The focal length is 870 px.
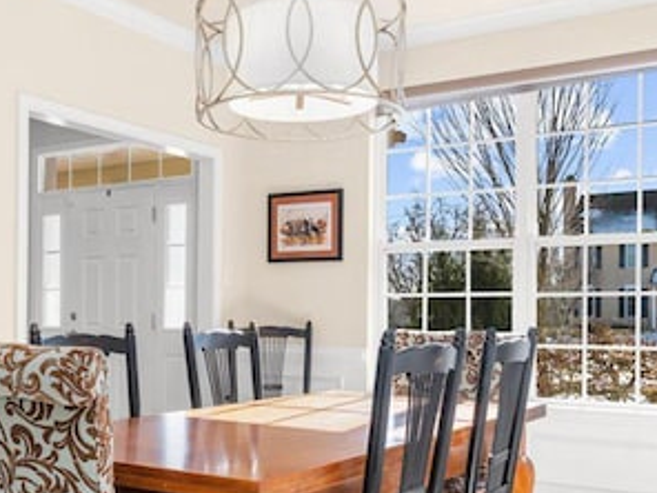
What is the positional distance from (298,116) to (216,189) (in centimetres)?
264

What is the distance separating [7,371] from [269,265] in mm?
3963

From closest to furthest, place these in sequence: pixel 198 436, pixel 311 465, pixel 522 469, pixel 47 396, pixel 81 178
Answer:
pixel 47 396, pixel 311 465, pixel 198 436, pixel 522 469, pixel 81 178

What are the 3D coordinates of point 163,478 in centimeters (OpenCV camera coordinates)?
(-35, 49, 179)

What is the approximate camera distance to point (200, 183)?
535cm

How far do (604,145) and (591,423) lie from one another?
4.68 ft

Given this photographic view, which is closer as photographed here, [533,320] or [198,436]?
[198,436]

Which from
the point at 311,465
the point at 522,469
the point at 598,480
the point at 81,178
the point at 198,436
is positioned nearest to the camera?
the point at 311,465

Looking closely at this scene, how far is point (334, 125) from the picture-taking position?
497 cm

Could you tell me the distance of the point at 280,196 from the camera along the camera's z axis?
209 inches

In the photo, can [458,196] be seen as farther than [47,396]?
Yes

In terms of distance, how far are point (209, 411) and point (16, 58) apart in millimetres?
2101

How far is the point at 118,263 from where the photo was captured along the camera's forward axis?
226 inches

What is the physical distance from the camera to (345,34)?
2.45 meters

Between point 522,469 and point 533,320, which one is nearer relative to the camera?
point 522,469

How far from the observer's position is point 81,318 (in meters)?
5.92

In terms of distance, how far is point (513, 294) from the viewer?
4706 millimetres

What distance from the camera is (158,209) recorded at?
5.60 metres

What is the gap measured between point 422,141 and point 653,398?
1887 millimetres

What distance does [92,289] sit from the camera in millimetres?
5877

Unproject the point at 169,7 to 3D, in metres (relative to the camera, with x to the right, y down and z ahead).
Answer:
(-0.84, -1.25, 4.63)

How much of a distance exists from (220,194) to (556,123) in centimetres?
199

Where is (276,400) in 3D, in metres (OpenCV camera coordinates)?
(-0.20, 0.58, 3.22)
